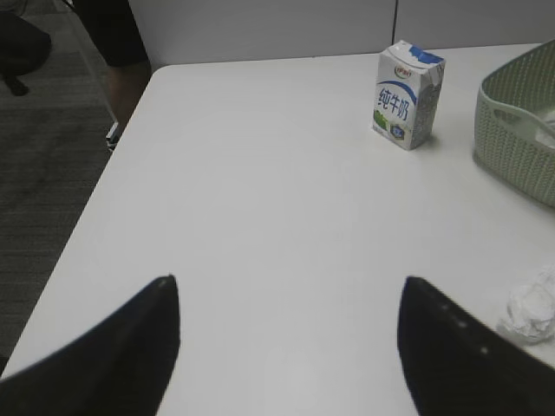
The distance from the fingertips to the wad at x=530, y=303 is 0.316 m.
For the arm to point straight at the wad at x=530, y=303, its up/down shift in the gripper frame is 0.138 m down.
